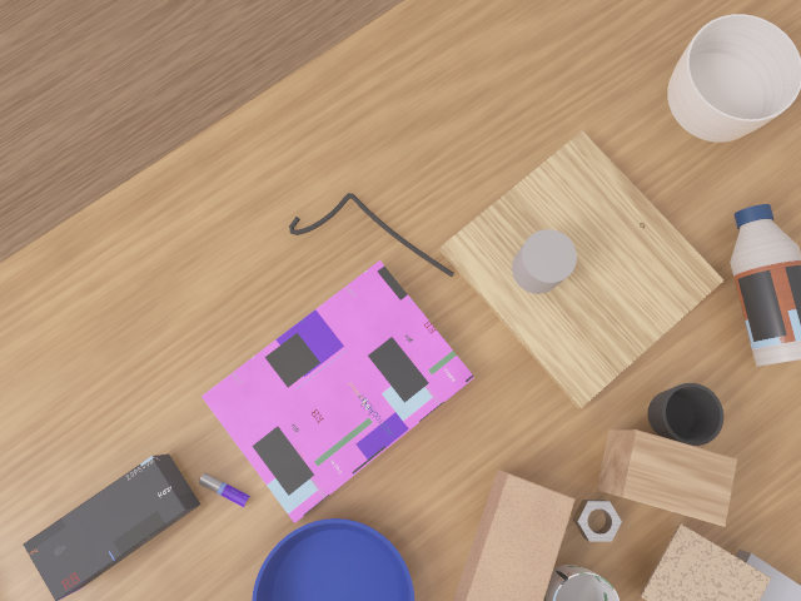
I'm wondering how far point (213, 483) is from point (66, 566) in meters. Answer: 0.122
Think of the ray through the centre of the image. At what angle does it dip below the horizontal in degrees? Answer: 79
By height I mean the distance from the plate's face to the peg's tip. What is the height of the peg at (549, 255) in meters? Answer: 0.047
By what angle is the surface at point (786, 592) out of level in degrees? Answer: 0
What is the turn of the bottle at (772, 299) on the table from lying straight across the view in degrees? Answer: 81
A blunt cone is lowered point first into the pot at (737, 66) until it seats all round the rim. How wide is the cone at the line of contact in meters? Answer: 0.100
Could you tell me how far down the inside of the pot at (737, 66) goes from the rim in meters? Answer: 0.053
